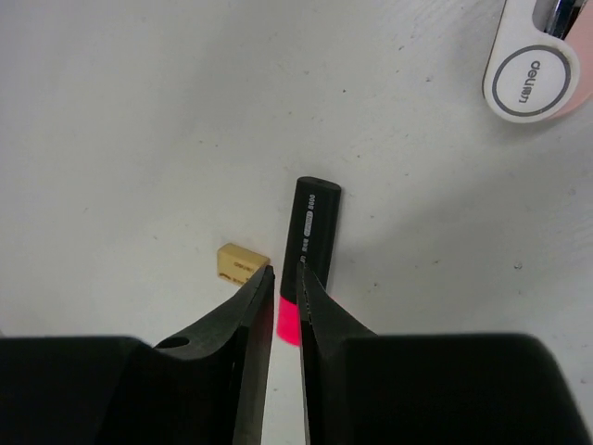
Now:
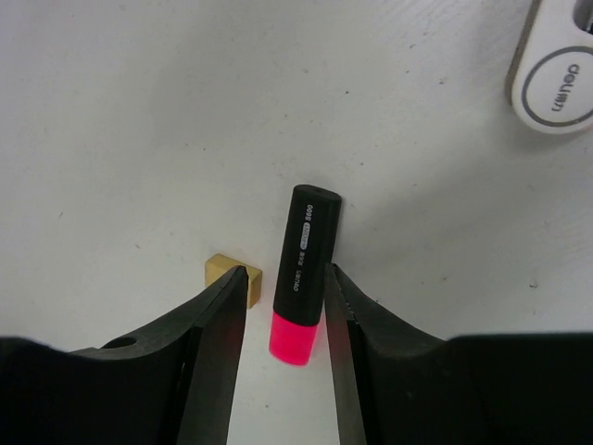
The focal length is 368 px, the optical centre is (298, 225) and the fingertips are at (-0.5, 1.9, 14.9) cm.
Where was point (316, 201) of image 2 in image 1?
[318, 191]
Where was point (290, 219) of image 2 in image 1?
[294, 208]
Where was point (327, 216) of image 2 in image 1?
[328, 205]
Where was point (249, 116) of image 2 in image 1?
[257, 114]
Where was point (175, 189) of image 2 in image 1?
[190, 183]
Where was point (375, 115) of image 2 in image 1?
[370, 111]
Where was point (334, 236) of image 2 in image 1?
[334, 224]
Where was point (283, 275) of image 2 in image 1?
[288, 262]
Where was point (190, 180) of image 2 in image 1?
[204, 175]
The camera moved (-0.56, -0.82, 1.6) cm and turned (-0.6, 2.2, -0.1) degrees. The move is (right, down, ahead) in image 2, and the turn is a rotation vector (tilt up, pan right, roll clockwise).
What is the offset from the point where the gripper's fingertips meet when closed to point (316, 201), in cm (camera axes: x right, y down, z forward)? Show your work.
Same point in image 1: (318, 191)
Lens distortion: small
With the camera's turn undone = (318, 191) rotated by (0.6, -2.2, 0.1) degrees = (304, 187)
Disparity in y = 187 − 201 = -14 px
Pixels from centre = 187 − 225 = -38 px
Depth = (focal length × move down − pixels from centre × move ahead) ÷ disparity = (368 × (-0.82) − (-38) × 1.6) ÷ (-14) = (-301.76 − (-60.8)) ÷ (-14) = -240.96 ÷ (-14) = 17.2 cm
Right of the camera = (x − centre x) × depth ÷ focal length = (316 − 298) × 17.2 ÷ 368 = 0.8 cm
Down from the camera = (y − centre y) × depth ÷ focal length = (201 − 225) × 17.2 ÷ 368 = -1.1 cm
Offset = (right, down, depth) − fingertips = (0.8, -1.1, 17.2) − (-0.5, 1.9, 14.9) = (1.3, -3.0, 2.3) cm
Would the fingertips close on that exact spot? no
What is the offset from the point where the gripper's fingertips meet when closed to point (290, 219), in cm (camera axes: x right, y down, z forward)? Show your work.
Same point in image 1: (294, 208)
Lens distortion: small
With the camera's turn undone = (294, 208) rotated by (0.6, -2.2, 0.1) degrees = (280, 204)
Disparity in y = 204 − 219 = -15 px
Pixels from centre = 204 − 225 = -21 px
Depth = (focal length × move down − pixels from centre × move ahead) ÷ disparity = (368 × (-0.82) − (-21) × 1.6) ÷ (-15) = (-301.76 − (-33.6)) ÷ (-15) = -268.16 ÷ (-15) = 17.9 cm
Right of the camera = (x − centre x) × depth ÷ focal length = (290 − 298) × 17.9 ÷ 368 = -0.4 cm
Down from the camera = (y − centre y) × depth ÷ focal length = (219 − 225) × 17.9 ÷ 368 = -0.3 cm
Offset = (right, down, depth) − fingertips = (-0.4, -0.3, 17.9) − (-0.5, 1.9, 14.9) = (0.1, -2.2, 3.0) cm
Would the fingertips close on that exact spot? no
